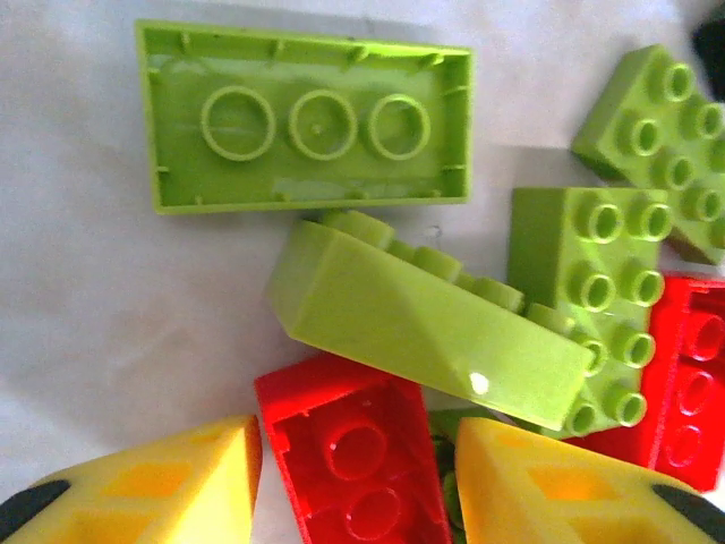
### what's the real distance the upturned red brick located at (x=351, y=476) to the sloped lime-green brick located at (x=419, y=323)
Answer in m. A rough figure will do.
0.04

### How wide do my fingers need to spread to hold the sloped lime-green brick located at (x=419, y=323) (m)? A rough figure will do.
0.02

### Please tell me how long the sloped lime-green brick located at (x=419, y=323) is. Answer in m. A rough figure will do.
0.07

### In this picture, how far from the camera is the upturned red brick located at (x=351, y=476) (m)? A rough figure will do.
0.09

